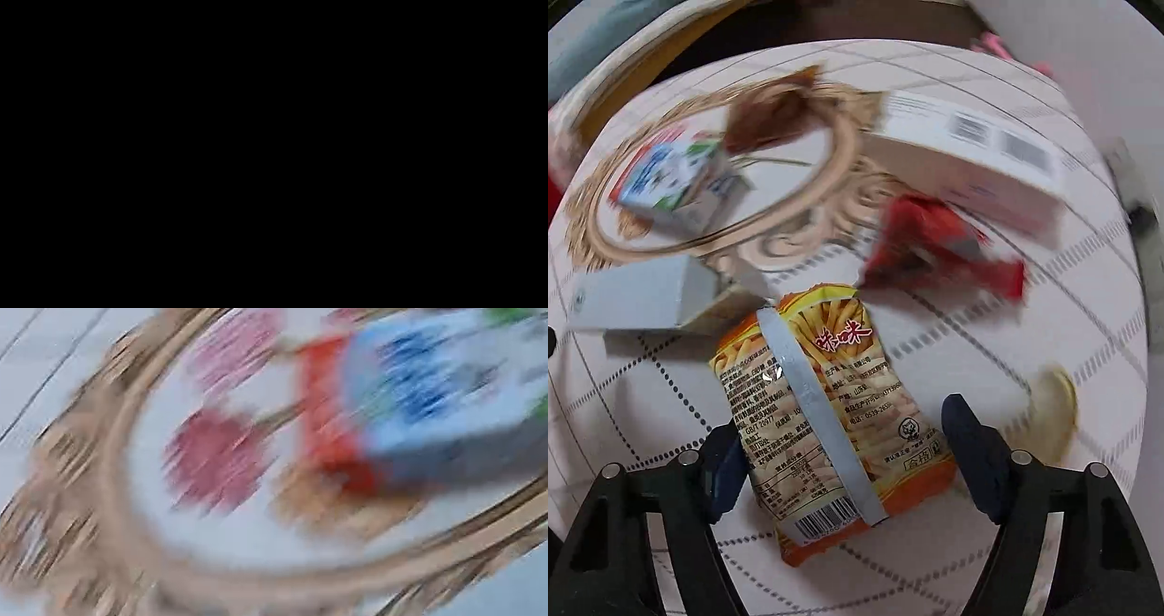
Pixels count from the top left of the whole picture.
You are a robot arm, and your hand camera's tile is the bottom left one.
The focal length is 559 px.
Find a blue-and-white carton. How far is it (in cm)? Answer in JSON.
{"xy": [459, 403], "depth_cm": 17.0}
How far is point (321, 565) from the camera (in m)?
0.190
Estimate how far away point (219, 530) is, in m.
0.203
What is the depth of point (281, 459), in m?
0.210
